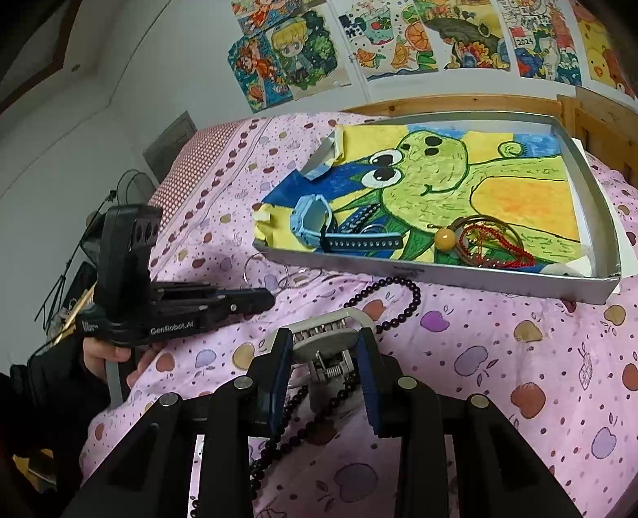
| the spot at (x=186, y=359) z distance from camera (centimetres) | 16.9 |
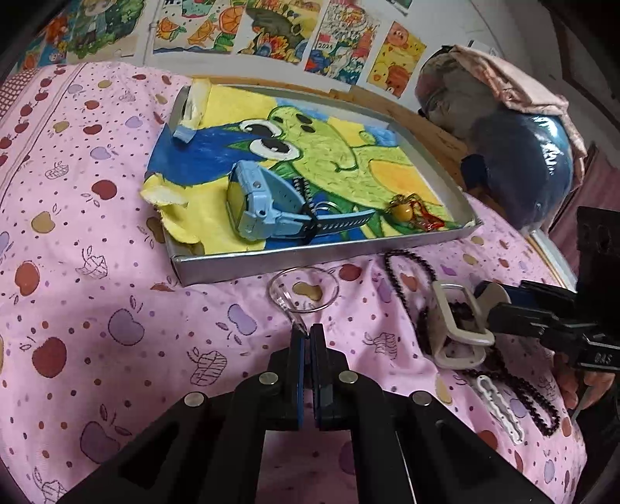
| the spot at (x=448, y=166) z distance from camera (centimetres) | 52.6 |
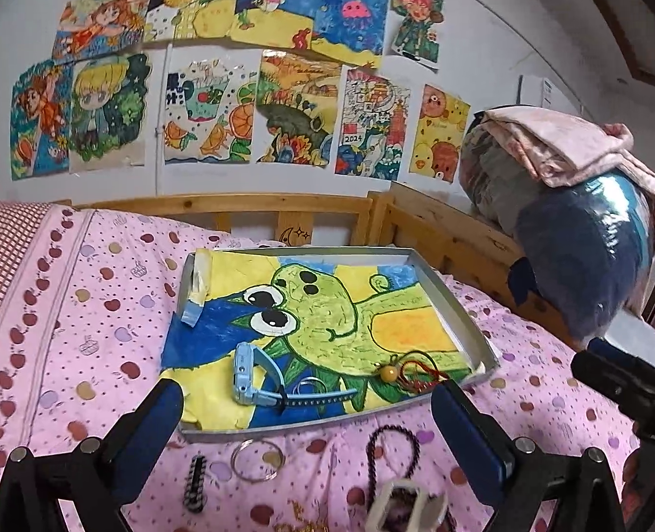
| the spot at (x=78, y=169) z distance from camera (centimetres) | 62.1 |
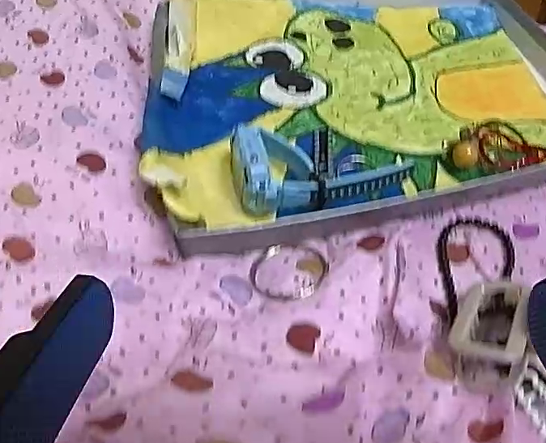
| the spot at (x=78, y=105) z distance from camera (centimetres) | 33.8 |
